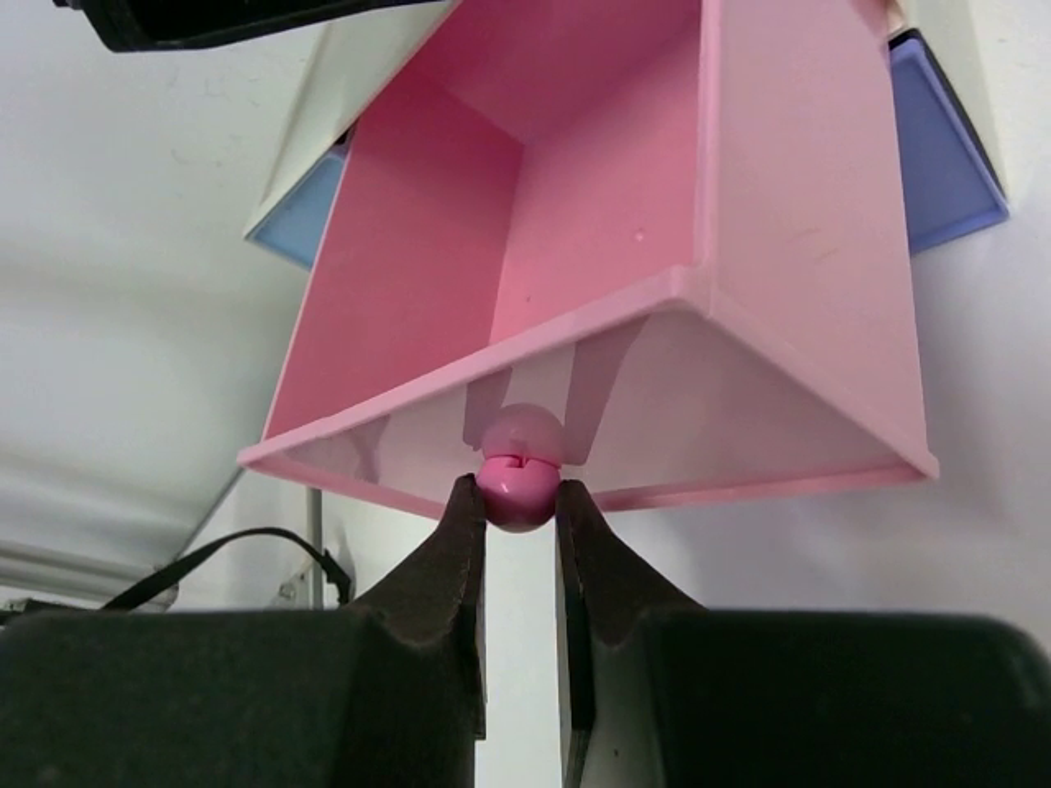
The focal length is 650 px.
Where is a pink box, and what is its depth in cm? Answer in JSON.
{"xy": [618, 214], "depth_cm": 19.7}
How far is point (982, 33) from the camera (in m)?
0.228
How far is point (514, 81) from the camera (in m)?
0.225
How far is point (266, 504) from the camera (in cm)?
58.8
